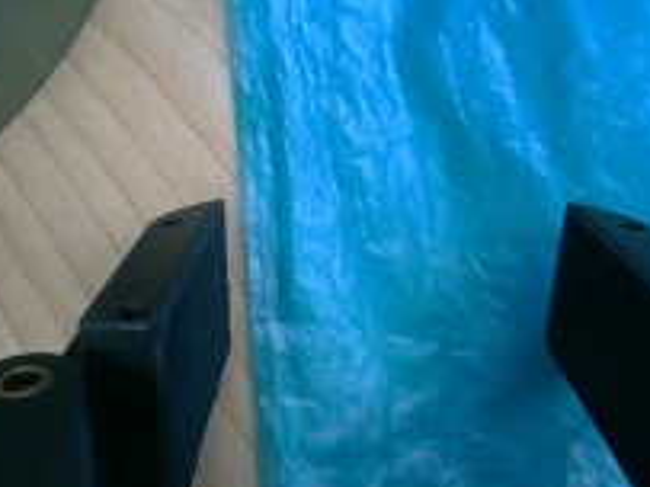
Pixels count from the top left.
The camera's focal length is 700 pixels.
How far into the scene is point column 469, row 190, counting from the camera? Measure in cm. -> About 12.1 cm.
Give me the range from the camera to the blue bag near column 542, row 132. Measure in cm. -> About 12.5 cm.
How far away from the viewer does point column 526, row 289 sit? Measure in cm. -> About 11.7 cm.
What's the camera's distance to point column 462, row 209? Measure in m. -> About 0.120 m.
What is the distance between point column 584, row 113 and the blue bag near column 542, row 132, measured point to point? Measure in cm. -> About 0.9 cm.
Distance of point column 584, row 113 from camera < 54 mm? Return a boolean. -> False
